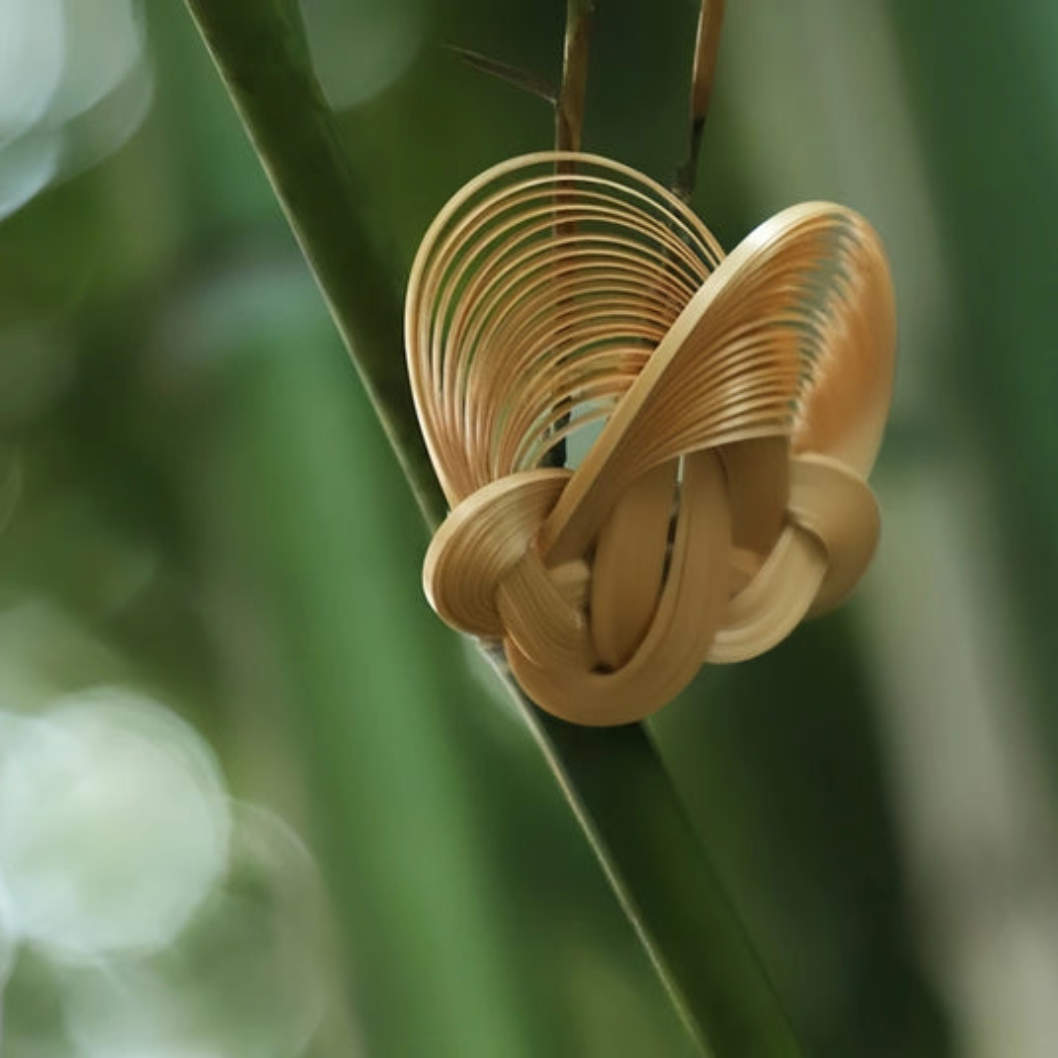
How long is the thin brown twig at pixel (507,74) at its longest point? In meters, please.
Around 0.023 m, longest side.

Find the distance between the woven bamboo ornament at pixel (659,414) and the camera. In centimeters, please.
The camera is 32.8 cm from the woven bamboo ornament at pixel (659,414).

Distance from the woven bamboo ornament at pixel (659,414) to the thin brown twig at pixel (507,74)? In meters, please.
I get 0.083 m.

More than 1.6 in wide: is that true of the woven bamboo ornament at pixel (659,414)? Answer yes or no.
Yes

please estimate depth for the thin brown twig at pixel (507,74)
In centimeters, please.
That's 37.0 cm.

